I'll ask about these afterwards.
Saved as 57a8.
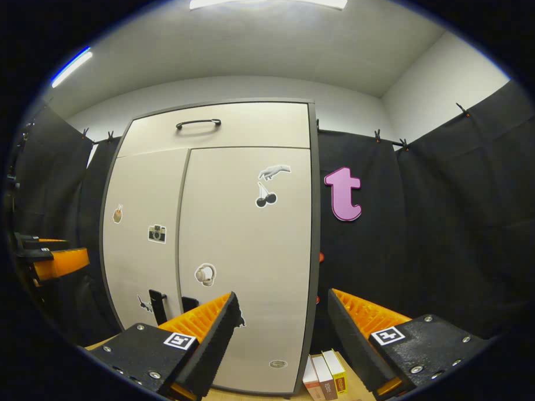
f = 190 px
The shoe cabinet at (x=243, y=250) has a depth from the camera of 0.32 m.
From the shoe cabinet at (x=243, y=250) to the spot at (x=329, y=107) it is 1.90 m.
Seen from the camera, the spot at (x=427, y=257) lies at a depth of 0.62 m.
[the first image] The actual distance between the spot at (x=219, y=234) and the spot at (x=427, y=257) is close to 0.95 m.
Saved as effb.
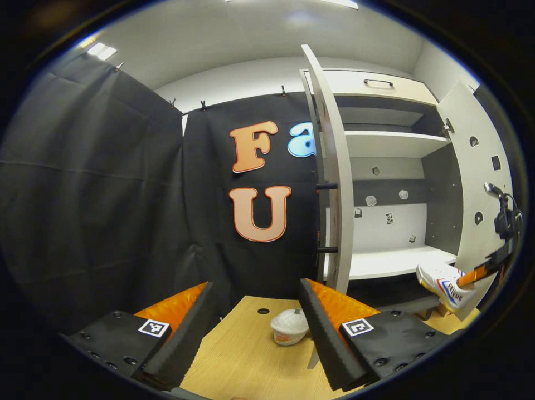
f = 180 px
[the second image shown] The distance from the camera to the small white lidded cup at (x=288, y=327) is 0.47 m.
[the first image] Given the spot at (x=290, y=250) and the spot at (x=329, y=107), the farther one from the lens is the spot at (x=329, y=107).
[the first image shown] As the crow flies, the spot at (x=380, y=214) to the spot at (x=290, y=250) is 0.71 m.
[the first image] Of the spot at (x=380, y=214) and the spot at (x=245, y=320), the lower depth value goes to the spot at (x=245, y=320).
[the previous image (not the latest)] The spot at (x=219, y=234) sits 0.33 m from the camera.
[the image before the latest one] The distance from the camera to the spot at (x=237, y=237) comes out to 0.33 m.
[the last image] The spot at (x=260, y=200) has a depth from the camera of 0.95 m.
